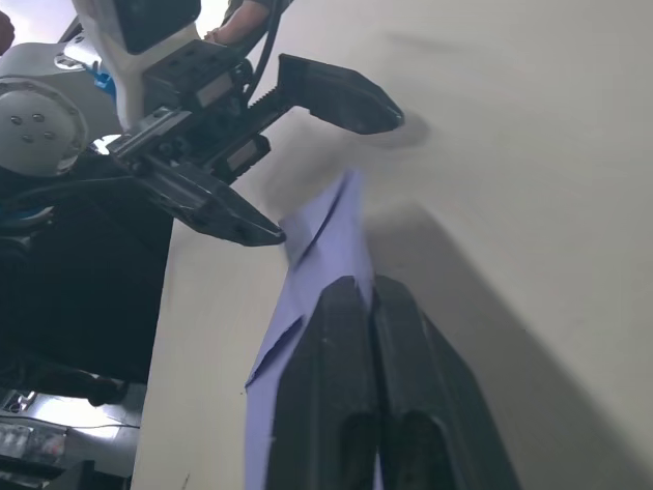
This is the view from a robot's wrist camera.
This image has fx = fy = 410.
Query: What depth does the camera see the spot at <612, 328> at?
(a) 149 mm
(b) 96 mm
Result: (b)
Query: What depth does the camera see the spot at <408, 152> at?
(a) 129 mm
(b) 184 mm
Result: (b)
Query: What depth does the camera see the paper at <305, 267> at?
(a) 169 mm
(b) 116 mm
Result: (a)
